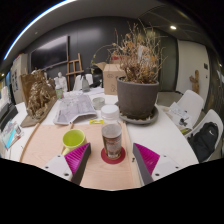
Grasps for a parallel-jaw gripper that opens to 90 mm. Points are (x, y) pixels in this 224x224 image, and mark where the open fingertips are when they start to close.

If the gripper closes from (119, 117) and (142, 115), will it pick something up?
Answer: No

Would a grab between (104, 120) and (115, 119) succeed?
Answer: No

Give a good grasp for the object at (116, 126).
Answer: [[97, 121], [123, 120]]

